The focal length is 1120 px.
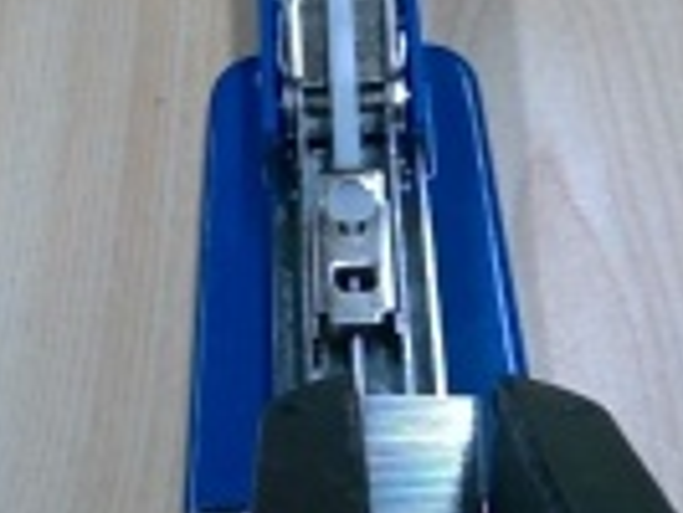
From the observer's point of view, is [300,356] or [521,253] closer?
[300,356]

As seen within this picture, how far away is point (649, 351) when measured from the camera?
0.620 ft

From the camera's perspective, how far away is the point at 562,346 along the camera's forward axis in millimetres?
190

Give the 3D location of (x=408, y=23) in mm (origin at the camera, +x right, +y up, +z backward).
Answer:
(10, 36, -181)

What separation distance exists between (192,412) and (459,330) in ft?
0.15

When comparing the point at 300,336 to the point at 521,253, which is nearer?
the point at 300,336

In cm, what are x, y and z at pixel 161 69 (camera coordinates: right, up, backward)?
(-3.4, 3.5, -21.8)

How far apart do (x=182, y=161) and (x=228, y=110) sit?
0.049ft

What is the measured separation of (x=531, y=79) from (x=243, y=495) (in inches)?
3.82

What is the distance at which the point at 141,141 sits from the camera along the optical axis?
8.31 inches

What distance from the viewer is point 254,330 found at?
180 mm

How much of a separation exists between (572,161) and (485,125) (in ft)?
0.06

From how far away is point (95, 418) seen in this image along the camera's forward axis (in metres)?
0.19

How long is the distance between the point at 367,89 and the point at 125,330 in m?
0.06

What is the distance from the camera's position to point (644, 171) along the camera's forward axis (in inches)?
8.04

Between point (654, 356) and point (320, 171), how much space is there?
66 mm

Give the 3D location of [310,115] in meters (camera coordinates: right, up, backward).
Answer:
(-0.005, 0.021, -0.176)

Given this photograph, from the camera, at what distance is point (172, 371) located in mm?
190

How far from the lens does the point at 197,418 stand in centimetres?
17.7

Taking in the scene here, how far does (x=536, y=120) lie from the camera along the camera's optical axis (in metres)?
0.21
